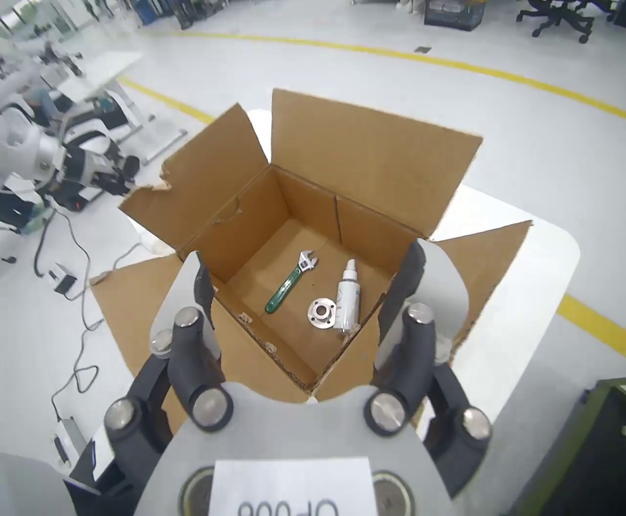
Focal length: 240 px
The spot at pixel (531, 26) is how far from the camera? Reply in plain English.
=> 2.00 meters from the camera.
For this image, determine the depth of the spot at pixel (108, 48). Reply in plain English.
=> It's about 3.53 meters away.
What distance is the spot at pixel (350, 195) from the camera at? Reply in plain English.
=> It's about 0.35 meters away.
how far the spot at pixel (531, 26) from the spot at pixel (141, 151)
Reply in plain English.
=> Best guess: 3.94 meters.
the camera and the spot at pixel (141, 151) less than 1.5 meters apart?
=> no
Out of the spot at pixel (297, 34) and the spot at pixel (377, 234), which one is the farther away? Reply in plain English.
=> I'd go with the spot at pixel (297, 34).
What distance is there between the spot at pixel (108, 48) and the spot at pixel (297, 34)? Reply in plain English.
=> It comes to 3.38 meters.
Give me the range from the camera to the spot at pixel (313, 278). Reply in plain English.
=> It's roughly 0.48 meters from the lens.
